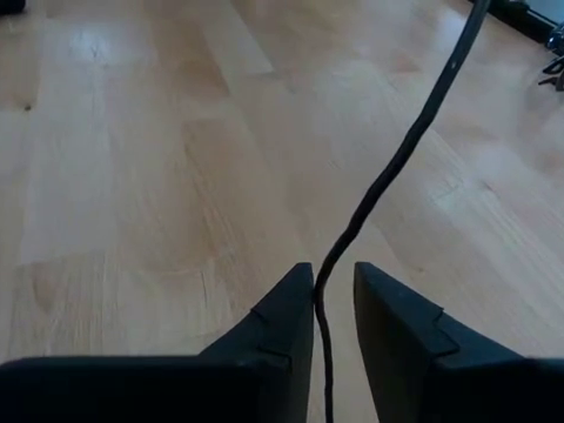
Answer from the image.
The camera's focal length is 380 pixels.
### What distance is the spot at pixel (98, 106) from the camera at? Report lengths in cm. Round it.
26 cm

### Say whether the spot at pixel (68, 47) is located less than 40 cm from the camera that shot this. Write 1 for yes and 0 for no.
1

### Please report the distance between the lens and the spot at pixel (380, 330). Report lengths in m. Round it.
0.08 m

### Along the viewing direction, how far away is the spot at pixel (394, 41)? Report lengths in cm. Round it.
37 cm

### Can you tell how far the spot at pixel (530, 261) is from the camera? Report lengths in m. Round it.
0.20 m

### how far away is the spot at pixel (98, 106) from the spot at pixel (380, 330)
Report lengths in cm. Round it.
25 cm

